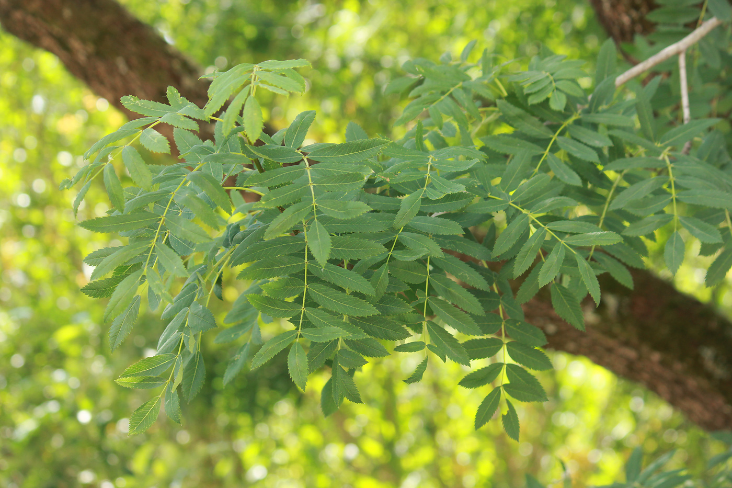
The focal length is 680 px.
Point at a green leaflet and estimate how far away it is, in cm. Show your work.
Pixel: (349, 151)
Edge pixels: (307, 156), (389, 143)
Size in the image = √((389 − 307)² + (156 − 143)²) = 83 px
Real size ≈ 4.4 cm
Depth = focal length × real size / size in the image = 680 × 4.4 / 83 = 36.0 cm
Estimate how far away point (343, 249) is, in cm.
34.5
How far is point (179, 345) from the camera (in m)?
0.362
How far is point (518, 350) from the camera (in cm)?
42.6
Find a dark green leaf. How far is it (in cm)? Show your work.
Pixel: (119, 222)
Edge pixels: (80, 225), (159, 217)
Size in the image = √((159 − 80)² + (225 − 217)²) = 79 px
Real size ≈ 3.9 cm
Depth = focal length × real size / size in the image = 680 × 3.9 / 79 = 33.6 cm
